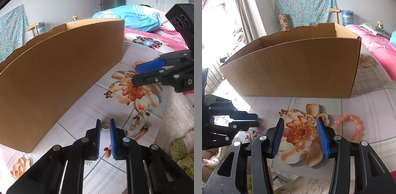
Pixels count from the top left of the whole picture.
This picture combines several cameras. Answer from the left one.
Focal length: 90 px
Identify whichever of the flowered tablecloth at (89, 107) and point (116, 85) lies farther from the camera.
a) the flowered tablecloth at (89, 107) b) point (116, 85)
b
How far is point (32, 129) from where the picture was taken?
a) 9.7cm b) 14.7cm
a
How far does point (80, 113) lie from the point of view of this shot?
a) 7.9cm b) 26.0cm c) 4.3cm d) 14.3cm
d
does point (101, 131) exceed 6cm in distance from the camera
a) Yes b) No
a
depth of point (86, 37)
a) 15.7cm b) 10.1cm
b
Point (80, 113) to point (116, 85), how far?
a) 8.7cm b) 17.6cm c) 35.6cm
a
